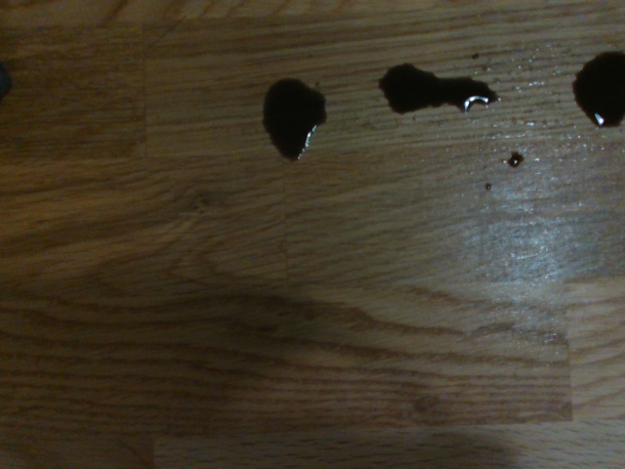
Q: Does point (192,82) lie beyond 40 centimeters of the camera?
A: No.
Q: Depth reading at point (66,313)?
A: 22.1 centimeters.
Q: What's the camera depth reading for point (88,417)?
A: 21.9 centimeters.
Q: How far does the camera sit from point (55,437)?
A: 21.8 centimeters.
